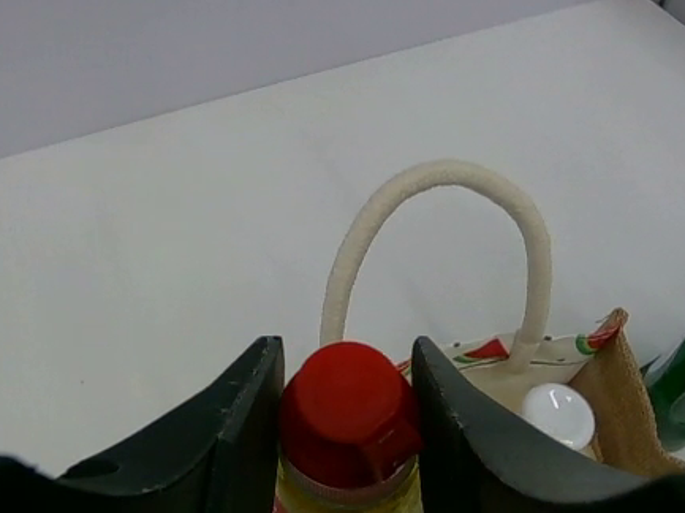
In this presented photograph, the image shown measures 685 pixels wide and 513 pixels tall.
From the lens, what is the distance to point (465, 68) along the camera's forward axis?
0.67 m

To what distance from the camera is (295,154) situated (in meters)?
0.58

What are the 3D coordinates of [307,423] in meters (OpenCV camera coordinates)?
(-0.007, 0.033, 0.123)

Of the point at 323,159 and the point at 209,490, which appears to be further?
the point at 323,159

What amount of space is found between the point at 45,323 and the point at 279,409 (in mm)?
399

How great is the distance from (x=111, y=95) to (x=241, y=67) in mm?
126

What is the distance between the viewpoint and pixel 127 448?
82 millimetres

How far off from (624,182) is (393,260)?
23.7 cm

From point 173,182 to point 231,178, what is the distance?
0.172 ft

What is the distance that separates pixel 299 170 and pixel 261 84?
0.414 feet

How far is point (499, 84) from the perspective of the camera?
0.65 metres

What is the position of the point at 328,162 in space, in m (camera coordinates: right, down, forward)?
(-0.013, -0.087, 0.578)

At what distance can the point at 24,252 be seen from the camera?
0.51 metres

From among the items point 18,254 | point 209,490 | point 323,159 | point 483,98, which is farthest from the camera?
point 483,98

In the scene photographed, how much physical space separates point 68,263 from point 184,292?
10.2cm

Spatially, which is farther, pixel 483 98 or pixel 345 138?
pixel 483 98

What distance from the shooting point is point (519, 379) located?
12.18 inches

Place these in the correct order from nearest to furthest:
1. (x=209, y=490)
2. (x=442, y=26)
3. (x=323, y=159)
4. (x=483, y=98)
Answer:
(x=209, y=490)
(x=323, y=159)
(x=483, y=98)
(x=442, y=26)

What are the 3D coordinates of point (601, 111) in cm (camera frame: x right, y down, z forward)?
(26.4, -14.7, 63.1)

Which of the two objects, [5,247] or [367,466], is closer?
[367,466]

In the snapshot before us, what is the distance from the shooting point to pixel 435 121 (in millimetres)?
615

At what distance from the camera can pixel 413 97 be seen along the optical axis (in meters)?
0.64

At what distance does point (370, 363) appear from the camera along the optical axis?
0.13m
